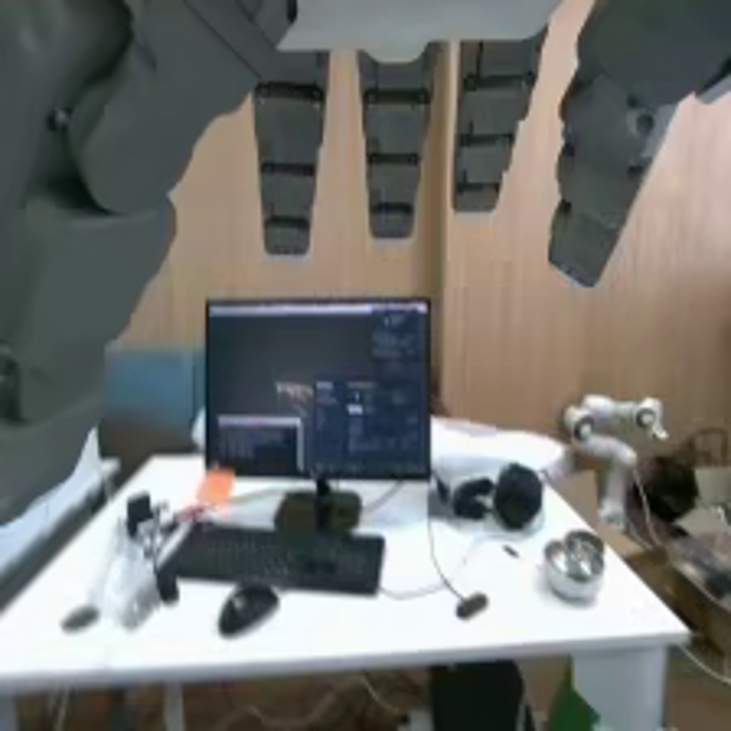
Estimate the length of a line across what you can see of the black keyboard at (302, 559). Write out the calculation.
Physical size ~ 41.4 cm
Edge pixels: (182, 550), (380, 566)
Apparent size = sqrt((380 - 182)**2 + (566 - 550)**2) = 199 px
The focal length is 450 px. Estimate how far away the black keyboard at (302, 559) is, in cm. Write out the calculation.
Distance from the camera = focal length * physical size / apparent size = 450 * 41.4 / 199 = 93.6 cm
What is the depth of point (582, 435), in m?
2.451
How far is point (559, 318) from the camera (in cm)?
258.5
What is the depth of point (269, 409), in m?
1.060
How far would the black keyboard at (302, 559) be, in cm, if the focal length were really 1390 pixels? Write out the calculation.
Distance from the camera = focal length * physical size / apparent size = 1390 * 41.4 / 199 = 289.2 cm
